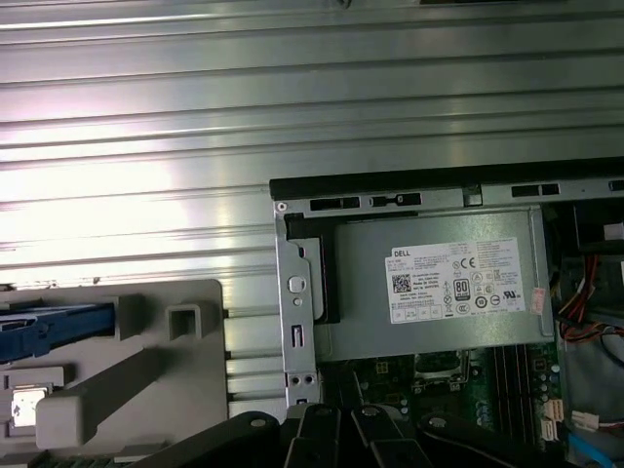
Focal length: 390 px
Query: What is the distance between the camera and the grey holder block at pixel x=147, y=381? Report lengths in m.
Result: 0.340 m
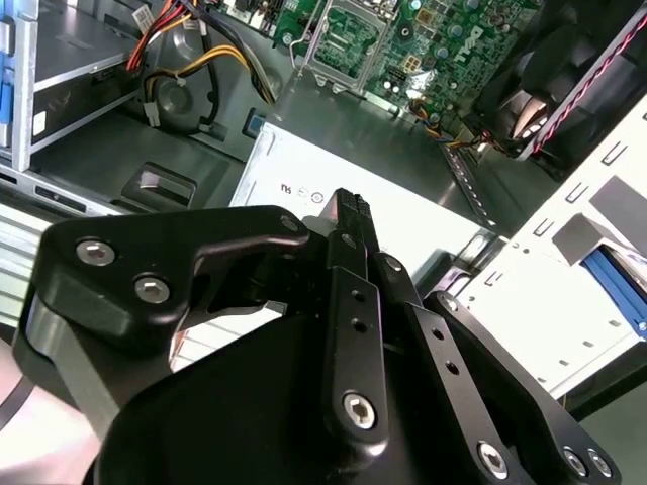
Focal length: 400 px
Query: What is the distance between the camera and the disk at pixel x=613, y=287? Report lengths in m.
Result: 0.328 m
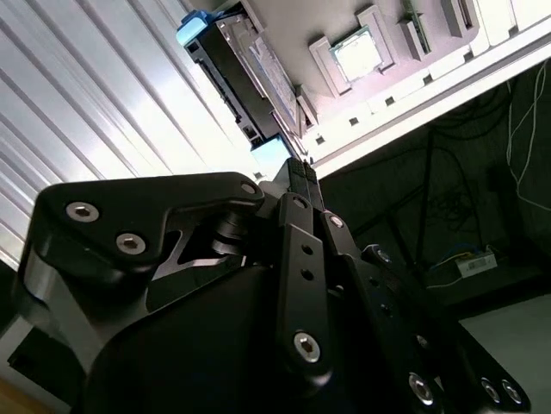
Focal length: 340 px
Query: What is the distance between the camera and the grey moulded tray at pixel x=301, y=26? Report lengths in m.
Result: 0.304 m
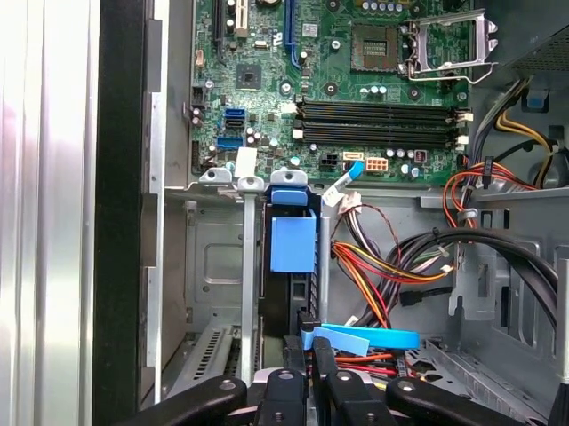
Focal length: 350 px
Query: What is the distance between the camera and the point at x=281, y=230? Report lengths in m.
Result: 0.167 m
